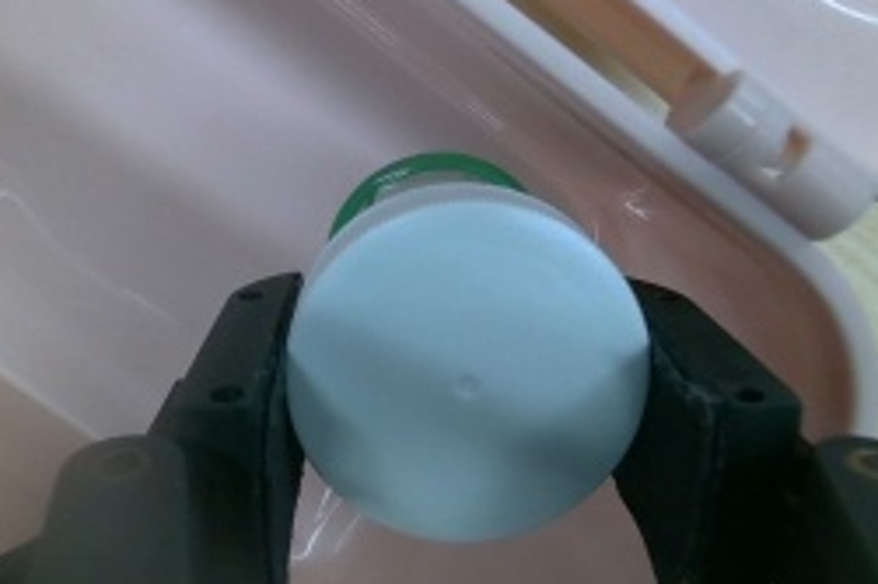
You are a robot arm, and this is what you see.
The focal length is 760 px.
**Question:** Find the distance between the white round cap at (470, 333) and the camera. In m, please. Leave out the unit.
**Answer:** 0.083

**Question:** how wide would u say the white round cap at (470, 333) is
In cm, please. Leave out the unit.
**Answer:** 4.0

